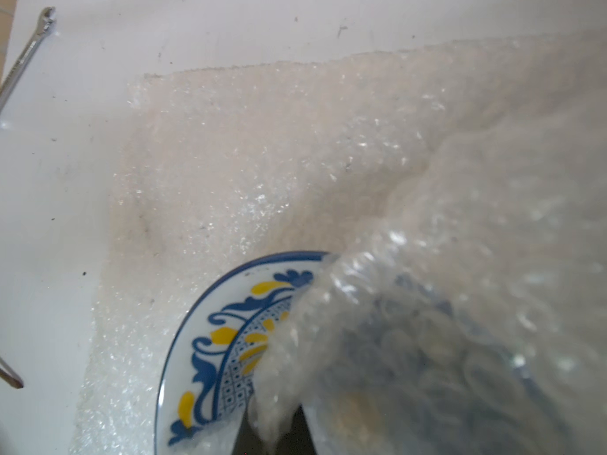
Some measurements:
whats closer to the camera the point at (122,387) or the point at (249,204)
Answer: The point at (249,204) is nearer.
Guess how far the point at (126,159) is from the lens.
Answer: Roughly 20.0 cm from the viewpoint.
how far the point at (21,163) from the point at (126,159)
Answer: Roughly 18.1 cm.
How far is the point at (97,64) from where the picture was taken?
Answer: I'd estimate 23.0 cm.
Along the viewing direction, how far away is the point at (119,71)?
Answer: Somewhere near 21.5 cm.
What distance separates the point at (249,204) from the point at (122,387)?
Answer: I get 14.3 cm.
What's the 3D distance the point at (119,71) to the point at (258,454)?
Answer: The distance is about 25.9 cm.
I need to know: is the point at (21,163) over 10 cm from the camera? Yes or no?
Answer: Yes.
